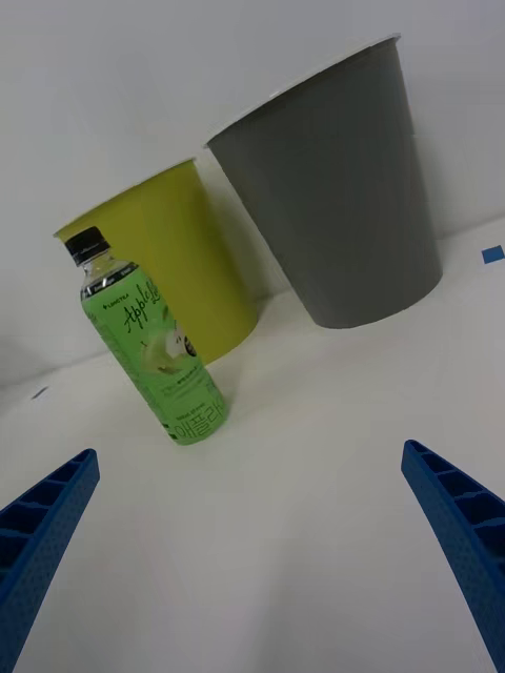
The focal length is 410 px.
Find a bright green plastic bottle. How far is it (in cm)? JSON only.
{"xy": [128, 311], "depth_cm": 33.3}
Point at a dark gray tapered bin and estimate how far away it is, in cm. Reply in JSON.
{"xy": [337, 179], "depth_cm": 36.0}
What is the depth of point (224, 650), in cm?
20.4
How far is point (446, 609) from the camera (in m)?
0.175
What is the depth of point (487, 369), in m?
0.289
